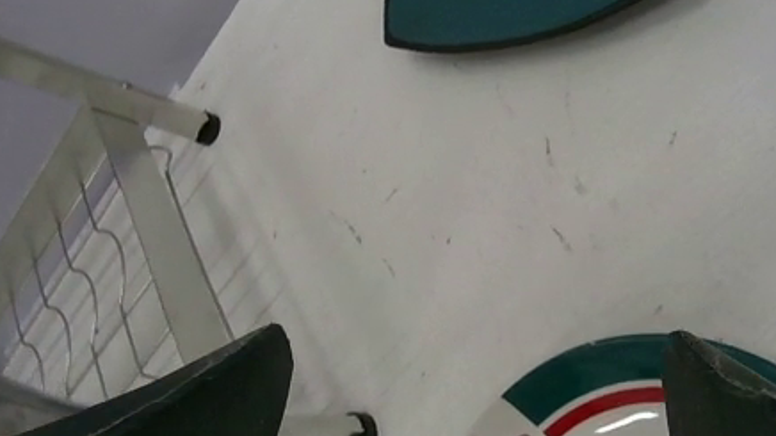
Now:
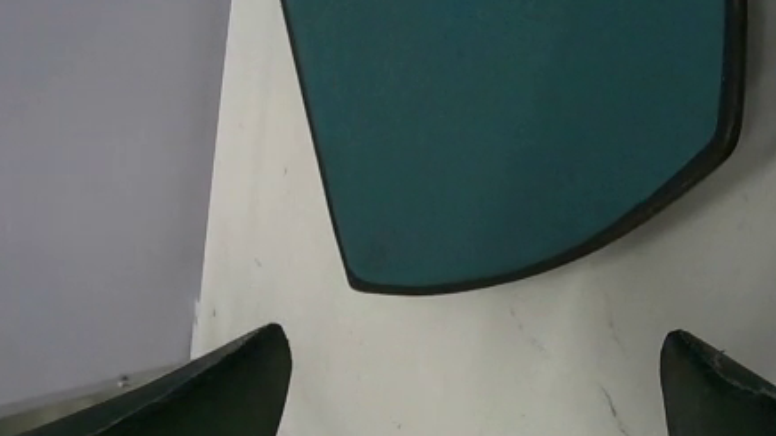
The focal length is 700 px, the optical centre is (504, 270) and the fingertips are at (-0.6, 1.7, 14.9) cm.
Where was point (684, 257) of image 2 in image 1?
[631, 57]
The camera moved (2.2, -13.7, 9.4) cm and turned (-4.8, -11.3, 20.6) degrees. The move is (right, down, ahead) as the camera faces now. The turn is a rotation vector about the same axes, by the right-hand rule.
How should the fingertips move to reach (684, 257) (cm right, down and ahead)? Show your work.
Match in image 1: (631, 57)
Lens distortion: small
Without the rotation = (631, 57) rotated by (4.8, 11.3, -20.6) degrees = (681, -79)
Shift in y = -79 - 257 = -336 px
Pixels from centre = -79 - 270 = -349 px
Depth = (focal length * move down - pixels from centre * move ahead) / shift = (700 * (-13.7) - (-349) * 9.4) / (-336) = (-9590 - (-3280.6)) / (-336) = -6309.4 / (-336) = 18.8 cm
Right of the camera = (x - centre x) * depth / focal length = (684 - 504) * 18.8 / 700 = 4.8 cm
Down from the camera = (y - centre y) * depth / focal length = (257 - 270) * 18.8 / 700 = -0.3 cm
Offset = (right, down, depth) - fingertips = (4.8, -0.3, 18.8) - (-0.6, 1.7, 14.9) = (5.4, -2.0, 3.9) cm
Would closing now pinch that exact spot? no
